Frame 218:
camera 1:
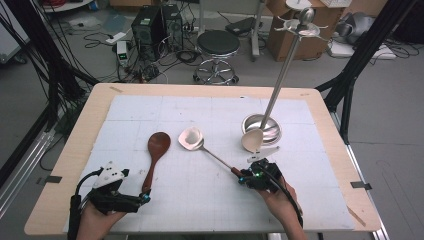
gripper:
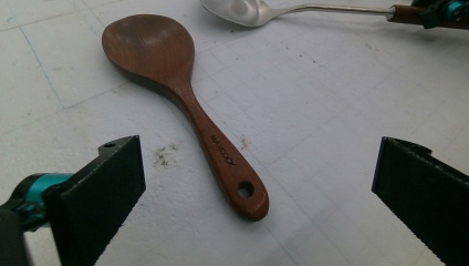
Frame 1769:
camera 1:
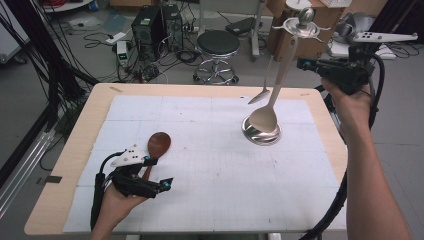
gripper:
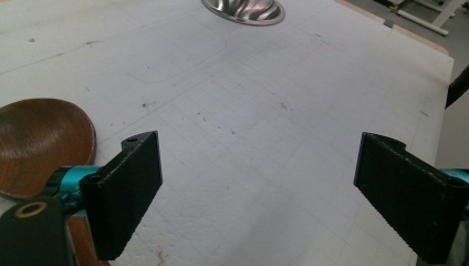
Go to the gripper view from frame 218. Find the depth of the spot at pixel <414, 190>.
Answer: Looks like 7.7 centimetres.
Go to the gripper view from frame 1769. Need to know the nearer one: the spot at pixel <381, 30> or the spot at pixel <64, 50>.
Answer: Looks like the spot at pixel <64, 50>.
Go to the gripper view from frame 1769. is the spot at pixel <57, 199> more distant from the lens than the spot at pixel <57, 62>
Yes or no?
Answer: no
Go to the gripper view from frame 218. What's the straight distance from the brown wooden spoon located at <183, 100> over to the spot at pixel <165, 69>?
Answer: About 3.9 centimetres apart.
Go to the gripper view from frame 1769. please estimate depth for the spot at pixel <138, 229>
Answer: Its depth is about 16.3 centimetres.
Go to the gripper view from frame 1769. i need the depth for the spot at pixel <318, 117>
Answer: Somewhere near 26.8 centimetres.
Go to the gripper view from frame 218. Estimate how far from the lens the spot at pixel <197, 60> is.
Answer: It's roughly 22.2 centimetres from the lens.
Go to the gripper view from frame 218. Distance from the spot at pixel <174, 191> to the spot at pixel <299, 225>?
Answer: I'd say 7.9 centimetres.
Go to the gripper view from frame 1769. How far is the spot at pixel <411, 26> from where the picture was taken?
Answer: The spot at pixel <411, 26> sits about 190.7 centimetres away.
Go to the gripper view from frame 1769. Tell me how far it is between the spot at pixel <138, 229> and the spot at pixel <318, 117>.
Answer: ~20.7 centimetres
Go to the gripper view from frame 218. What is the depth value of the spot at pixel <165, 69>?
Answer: It's about 19.5 centimetres away.
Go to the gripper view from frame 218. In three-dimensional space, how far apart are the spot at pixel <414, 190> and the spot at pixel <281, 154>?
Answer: I'd say 9.7 centimetres.
